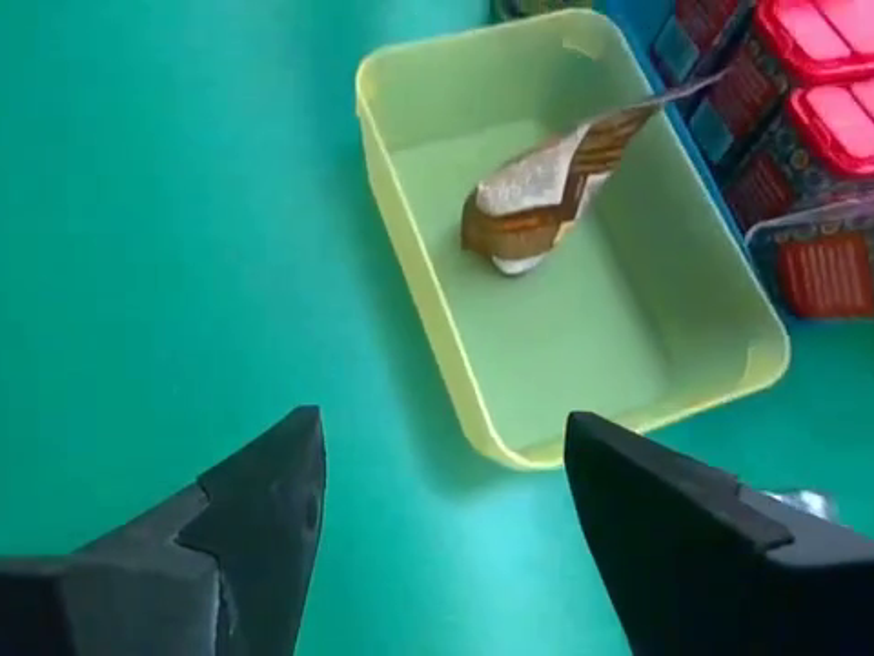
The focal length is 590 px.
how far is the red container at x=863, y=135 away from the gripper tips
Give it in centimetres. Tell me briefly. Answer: The red container at x=863, y=135 lies roughly 23.9 cm from the fingertips.
